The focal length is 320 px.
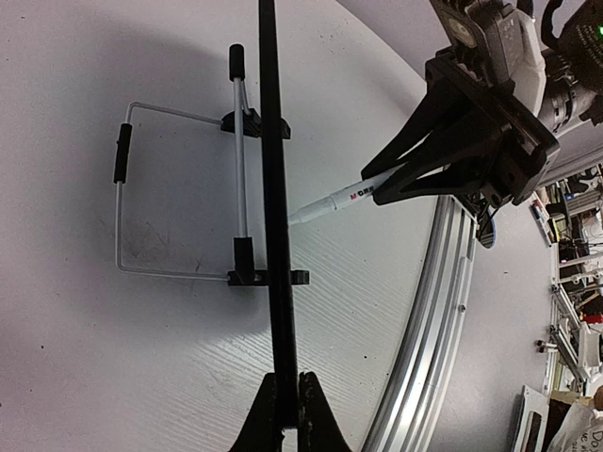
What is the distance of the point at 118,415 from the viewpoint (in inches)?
7.69

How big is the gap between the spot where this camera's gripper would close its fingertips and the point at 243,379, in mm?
189

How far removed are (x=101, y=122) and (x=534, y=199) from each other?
972 mm

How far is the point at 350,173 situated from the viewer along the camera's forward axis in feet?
1.282

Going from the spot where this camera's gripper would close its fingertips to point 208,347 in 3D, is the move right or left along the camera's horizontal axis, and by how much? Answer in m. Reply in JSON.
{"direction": "left", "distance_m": 0.072}

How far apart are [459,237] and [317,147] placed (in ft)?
0.883

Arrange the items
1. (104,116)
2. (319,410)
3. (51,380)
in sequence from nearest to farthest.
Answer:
(319,410)
(51,380)
(104,116)

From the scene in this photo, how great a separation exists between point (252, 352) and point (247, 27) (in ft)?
1.318

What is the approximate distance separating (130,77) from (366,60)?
38.7cm

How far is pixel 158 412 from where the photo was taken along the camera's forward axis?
0.696 ft

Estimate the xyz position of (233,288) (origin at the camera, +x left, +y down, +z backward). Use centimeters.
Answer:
(5.3, 6.1, -27.7)

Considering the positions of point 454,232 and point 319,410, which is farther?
point 454,232

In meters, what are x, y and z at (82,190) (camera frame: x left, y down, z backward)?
(0.181, -0.025, -0.234)

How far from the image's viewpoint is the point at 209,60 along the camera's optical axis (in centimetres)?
33.8

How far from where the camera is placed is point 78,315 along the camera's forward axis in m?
0.206

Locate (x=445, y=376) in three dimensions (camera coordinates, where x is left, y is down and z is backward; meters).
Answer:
(-0.200, 0.205, -0.356)

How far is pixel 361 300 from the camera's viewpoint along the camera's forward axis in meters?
0.341

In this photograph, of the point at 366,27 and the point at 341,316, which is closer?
the point at 341,316

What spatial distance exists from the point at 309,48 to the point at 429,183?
34.6cm

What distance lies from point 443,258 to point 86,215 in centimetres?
43.7

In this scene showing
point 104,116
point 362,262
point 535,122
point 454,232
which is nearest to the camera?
point 535,122

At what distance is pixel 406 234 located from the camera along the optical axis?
41.0cm

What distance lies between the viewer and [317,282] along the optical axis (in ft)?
1.056

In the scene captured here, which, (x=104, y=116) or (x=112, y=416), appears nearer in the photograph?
(x=112, y=416)

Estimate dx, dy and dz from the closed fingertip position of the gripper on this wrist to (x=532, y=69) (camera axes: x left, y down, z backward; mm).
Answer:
(-117, -126, -21)

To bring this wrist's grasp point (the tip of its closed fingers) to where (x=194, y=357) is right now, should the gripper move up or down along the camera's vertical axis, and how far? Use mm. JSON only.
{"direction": "down", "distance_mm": 62}

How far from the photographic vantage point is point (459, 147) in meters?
0.154
